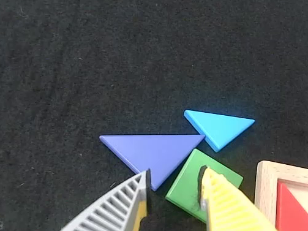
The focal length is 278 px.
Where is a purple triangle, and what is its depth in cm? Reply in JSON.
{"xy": [154, 150], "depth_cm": 17.0}
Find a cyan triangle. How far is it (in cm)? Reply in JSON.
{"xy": [221, 128], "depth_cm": 18.2}
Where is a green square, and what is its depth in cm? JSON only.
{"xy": [187, 183], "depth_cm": 16.4}
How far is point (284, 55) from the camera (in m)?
0.216
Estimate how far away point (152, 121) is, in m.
0.186
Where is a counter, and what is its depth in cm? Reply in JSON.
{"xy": [68, 54], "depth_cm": 19.8}
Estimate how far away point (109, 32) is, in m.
0.208
